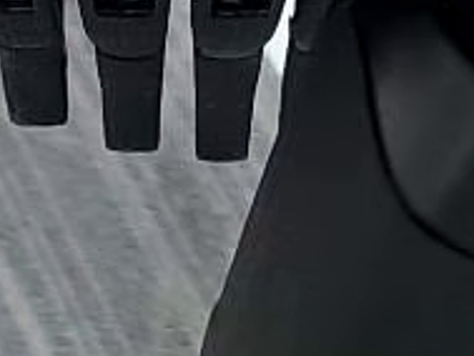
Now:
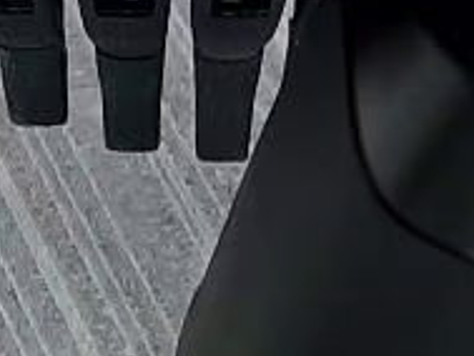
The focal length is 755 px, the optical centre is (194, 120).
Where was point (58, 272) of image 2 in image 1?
[21, 295]
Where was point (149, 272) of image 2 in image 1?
[110, 295]
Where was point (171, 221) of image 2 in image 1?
[132, 246]
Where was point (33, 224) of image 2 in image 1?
out of view
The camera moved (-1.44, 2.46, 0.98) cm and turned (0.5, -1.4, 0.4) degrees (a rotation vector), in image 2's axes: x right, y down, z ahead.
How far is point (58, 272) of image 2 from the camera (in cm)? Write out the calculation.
Same point in image 1: (21, 295)
Lens distortion: small
With the camera's turn undone = (21, 295) rotated by (-0.5, 1.4, -0.4) degrees = (41, 302)
Shift in y = 302 - 272 = 30 px
Pixels from centre = 302 - 120 = 182 px
Depth = (focal length * move down - pixels from centre * move ahead) / shift = (755 * 2.46 - 182 * 0.98) / 30 = (1857.3 - 178.36) / 30 = 1678.94 / 30 = 56.0 cm
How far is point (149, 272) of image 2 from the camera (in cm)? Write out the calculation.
Same point in image 1: (110, 295)
Lens distortion: small
With the camera's turn undone = (110, 295) rotated by (-0.5, 1.4, -0.4) degrees = (130, 302)
Shift in y = 302 - 272 = 30 px
Pixels from centre = 302 - 120 = 182 px
Depth = (focal length * move down - pixels from centre * move ahead) / shift = (755 * 2.46 - 182 * 0.98) / 30 = (1857.3 - 178.36) / 30 = 1678.94 / 30 = 56.0 cm
